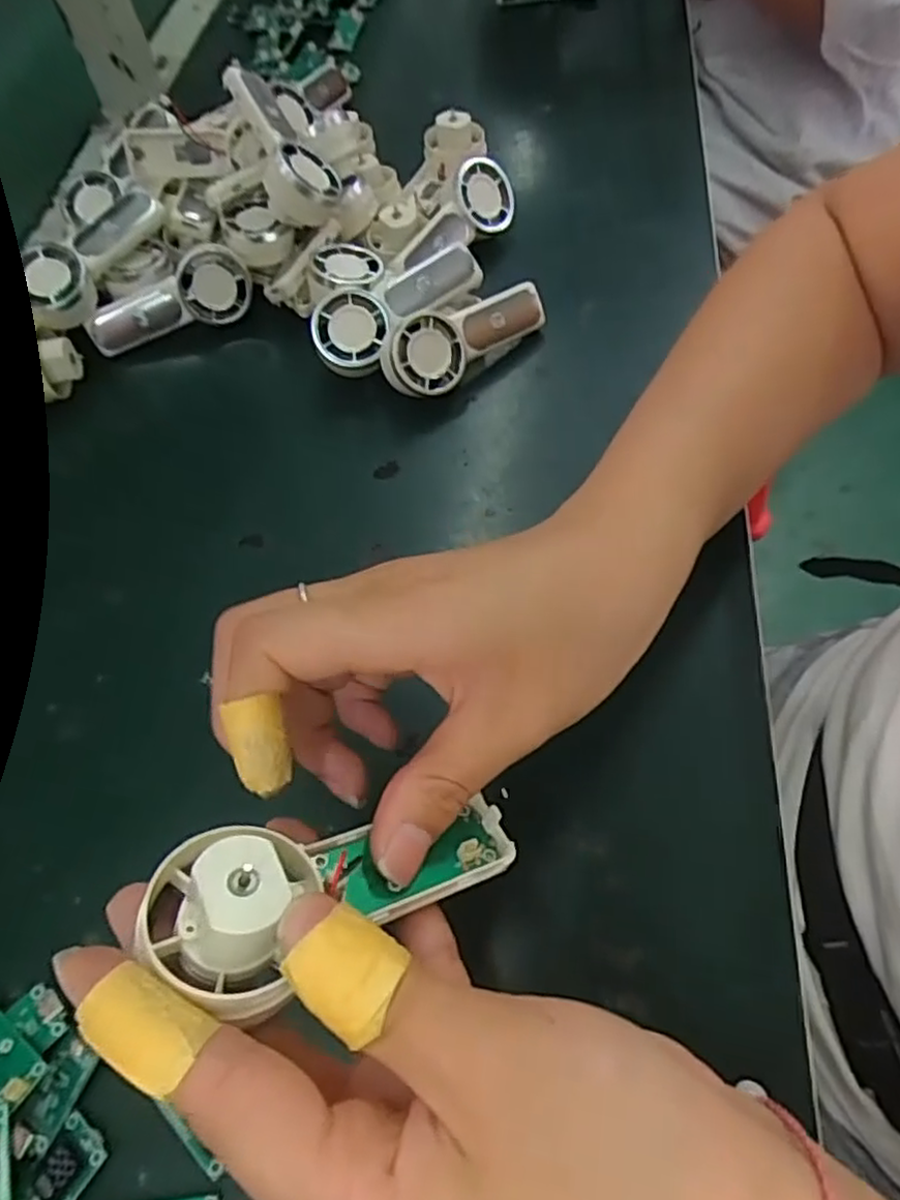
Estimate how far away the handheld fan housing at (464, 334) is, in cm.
36.7
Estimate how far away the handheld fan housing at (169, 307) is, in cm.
39.7
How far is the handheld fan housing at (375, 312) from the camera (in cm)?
36.6
